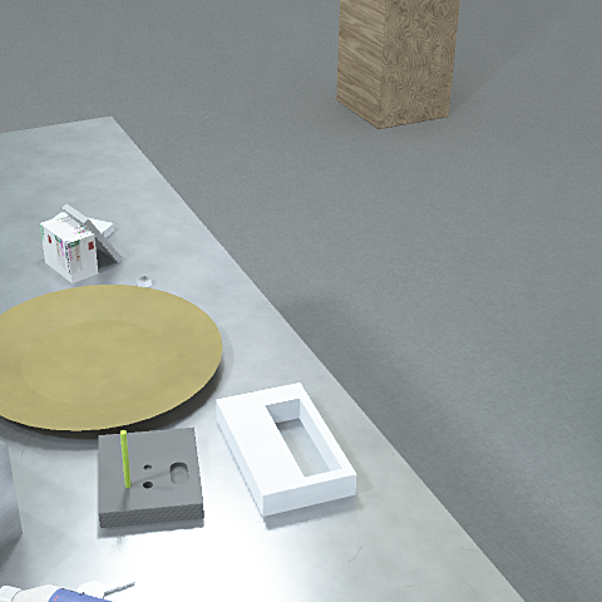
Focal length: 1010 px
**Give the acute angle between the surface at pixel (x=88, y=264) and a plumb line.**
0°

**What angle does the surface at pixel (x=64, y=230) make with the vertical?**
89°

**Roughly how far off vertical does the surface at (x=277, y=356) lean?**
90°

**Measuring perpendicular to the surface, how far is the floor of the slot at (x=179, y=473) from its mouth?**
0.5 cm

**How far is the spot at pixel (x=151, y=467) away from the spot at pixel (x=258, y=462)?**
9.5 cm

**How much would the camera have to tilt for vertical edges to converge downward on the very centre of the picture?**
58°

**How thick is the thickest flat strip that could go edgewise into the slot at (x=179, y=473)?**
1.5 cm

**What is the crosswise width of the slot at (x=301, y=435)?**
3.5 cm

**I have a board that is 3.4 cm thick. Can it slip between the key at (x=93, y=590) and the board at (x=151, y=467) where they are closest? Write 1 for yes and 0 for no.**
1

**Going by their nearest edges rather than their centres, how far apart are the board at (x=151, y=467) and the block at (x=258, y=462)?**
2.8 cm

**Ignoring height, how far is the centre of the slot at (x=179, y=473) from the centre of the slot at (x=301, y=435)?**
11.5 cm

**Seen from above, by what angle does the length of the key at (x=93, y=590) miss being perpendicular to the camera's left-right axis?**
66°

